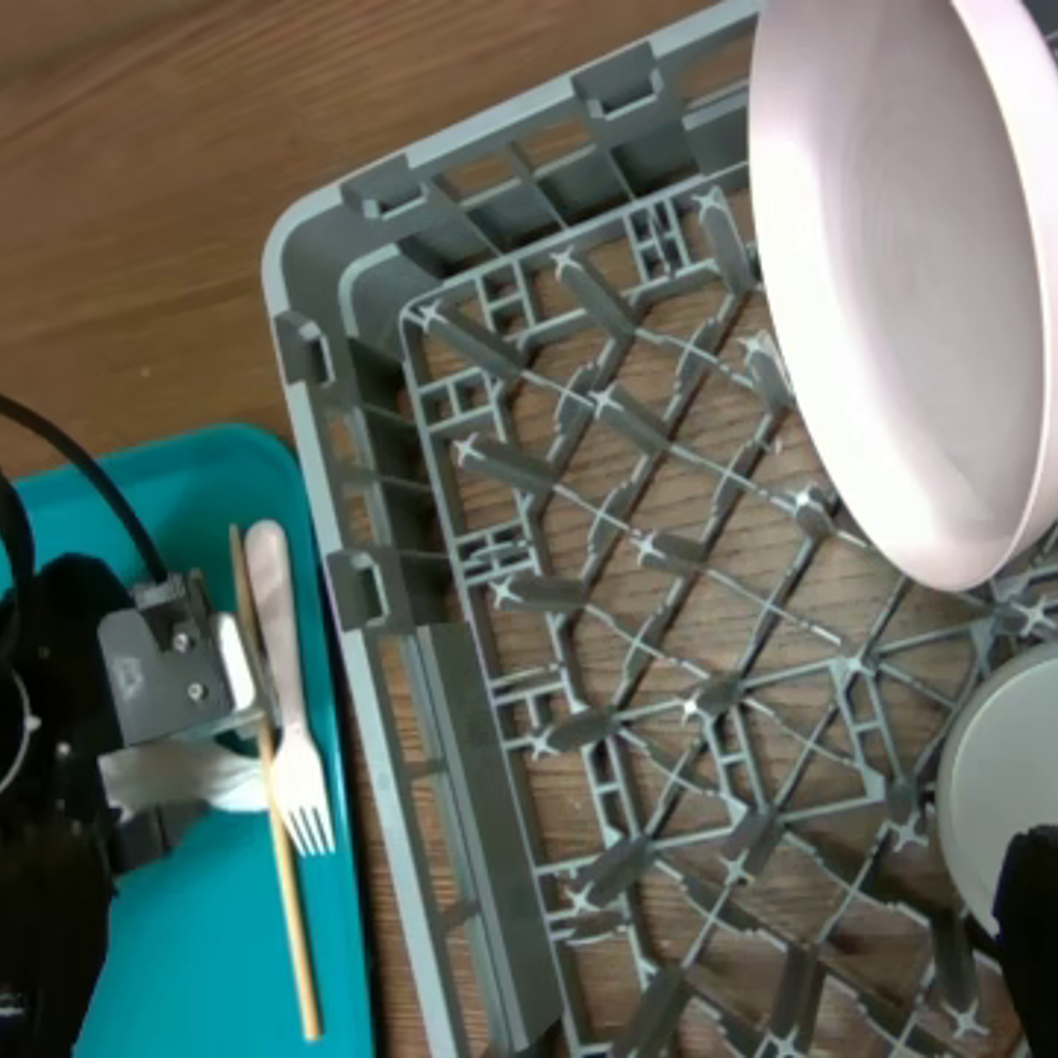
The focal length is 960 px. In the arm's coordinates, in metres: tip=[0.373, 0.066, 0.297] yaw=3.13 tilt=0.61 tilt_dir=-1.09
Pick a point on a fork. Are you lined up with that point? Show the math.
Fork: pixel (301, 794)
Going straight down, the gripper lands at: (790, 690)
Gap right in the image ≈ -0.219 m
Gap up in the image ≈ -0.055 m
Image right, in the arm's axes = (cos(yaw), sin(yaw)) = (cos(3.13), sin(3.13)) = (-1.000, 0.012)
Image up, in the arm's axes = (-sin(yaw), cos(yaw)) = (-0.012, -1.000)
Move = gap right × image right + gap up × image up = -0.219 × (-1.000, 0.012) + (-0.055) × (-0.012, -1.000) = (0.220, 0.052) m
Goal = tip + move = (0.373, 0.066) + (0.220, 0.052) = (0.593, 0.118) m
Distance to move = √(0.220² + 0.052²) = 0.226 m
Lined up (within 0.02 m)? 0.226 ≥ 0.02, so no
